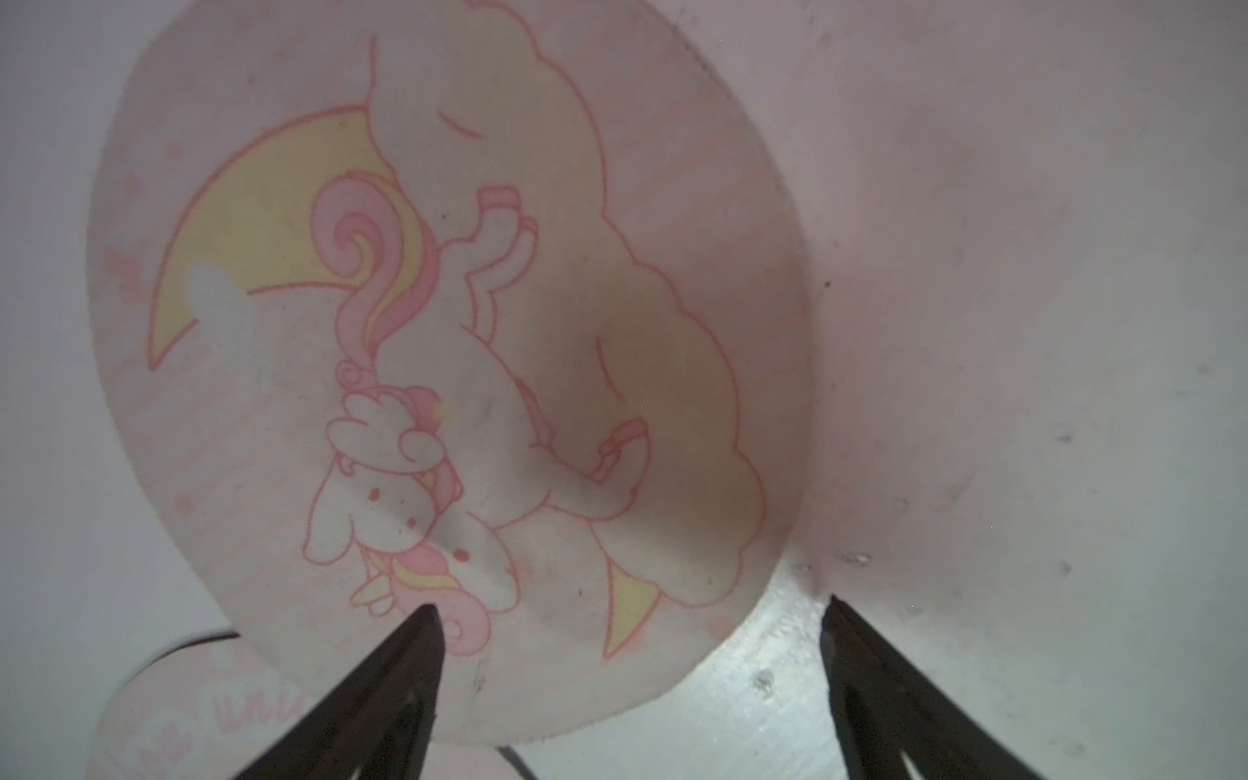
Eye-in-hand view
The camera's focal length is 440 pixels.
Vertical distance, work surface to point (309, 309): 0.00 m.
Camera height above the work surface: 0.09 m.
